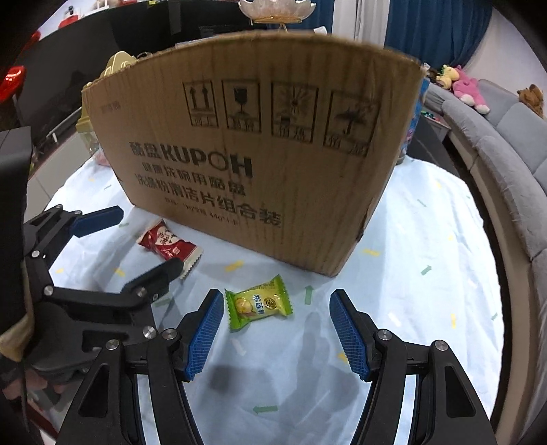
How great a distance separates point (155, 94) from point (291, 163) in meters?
0.08

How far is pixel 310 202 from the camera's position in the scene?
0.10m

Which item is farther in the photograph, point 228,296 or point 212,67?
point 228,296

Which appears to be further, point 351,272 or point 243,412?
point 351,272

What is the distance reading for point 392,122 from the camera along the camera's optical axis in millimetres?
56

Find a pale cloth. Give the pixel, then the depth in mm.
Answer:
(427, 274), 158 mm

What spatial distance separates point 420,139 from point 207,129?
44.9 centimetres

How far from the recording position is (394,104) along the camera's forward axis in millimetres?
51

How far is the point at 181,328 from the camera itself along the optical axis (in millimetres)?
80

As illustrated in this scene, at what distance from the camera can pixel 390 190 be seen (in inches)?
8.74

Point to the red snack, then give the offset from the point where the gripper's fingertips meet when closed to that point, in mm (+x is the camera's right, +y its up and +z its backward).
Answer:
(168, 241), offset (-91, 32, -29)

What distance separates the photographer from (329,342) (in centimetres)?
13.0

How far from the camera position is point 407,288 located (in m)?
0.15

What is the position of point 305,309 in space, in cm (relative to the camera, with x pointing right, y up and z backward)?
(2.1, -5.3, -14.5)

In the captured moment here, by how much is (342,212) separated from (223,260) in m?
0.11

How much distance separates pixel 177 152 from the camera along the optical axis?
0.11 meters

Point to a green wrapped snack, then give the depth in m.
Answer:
(258, 303), 0.135 m

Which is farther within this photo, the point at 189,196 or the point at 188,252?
the point at 188,252

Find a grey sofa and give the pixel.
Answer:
(505,164)

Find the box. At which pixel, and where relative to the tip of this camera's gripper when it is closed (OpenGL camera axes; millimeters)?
(253, 154), offset (-12, 74, 38)

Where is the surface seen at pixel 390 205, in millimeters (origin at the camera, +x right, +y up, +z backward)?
(126, 33, -207)

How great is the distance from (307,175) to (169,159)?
8.7cm
